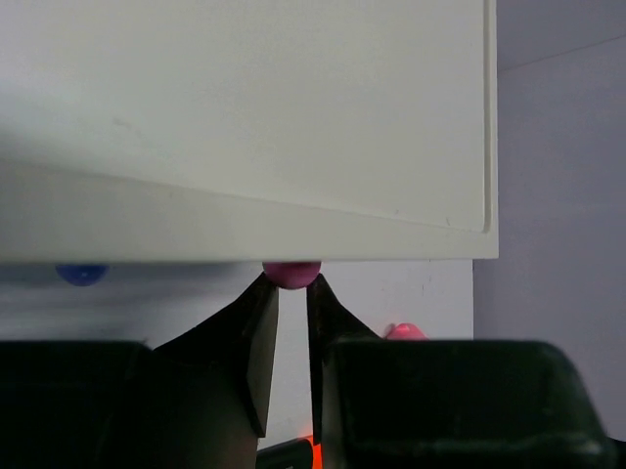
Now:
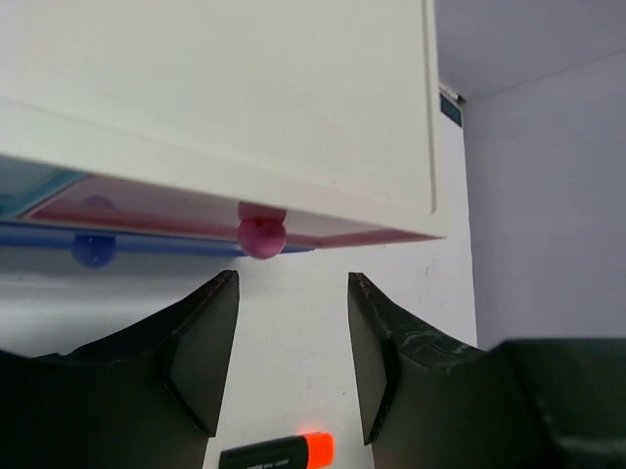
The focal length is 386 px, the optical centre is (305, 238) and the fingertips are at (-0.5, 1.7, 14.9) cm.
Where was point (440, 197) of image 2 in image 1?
[493, 218]
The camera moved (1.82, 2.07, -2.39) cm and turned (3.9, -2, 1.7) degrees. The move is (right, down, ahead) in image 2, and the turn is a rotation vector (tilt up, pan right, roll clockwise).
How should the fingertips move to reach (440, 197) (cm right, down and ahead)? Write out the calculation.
Match in image 1: (493, 218)
Lens distortion: small
Without the rotation = (493, 218) rotated by (-3.9, 2, -1.7) degrees = (509, 238)
Shift in x = 509 - 440 = 69 px
Pixels from centre = 509 - 305 = 204 px
Depth = (focal length × move right - pixels from centre × move ahead) / shift = (386 × 1.82 - 204 × (-2.39)) / 69 = (702.52 - (-487.56)) / 69 = 1190.08 / 69 = 17.2 cm
Right of the camera = (x - centre x) × depth / focal length = (440 - 305) × 17.2 / 386 = 6.0 cm
Down from the camera = (y - centre y) × depth / focal length = (197 - 238) × 17.2 / 386 = -1.8 cm
From the fingertips = (right, down, depth) - fingertips = (6.0, -1.8, 17.2) - (-0.5, 1.7, 14.9) = (6.5, -3.5, 2.3) cm
Between the fingers? no
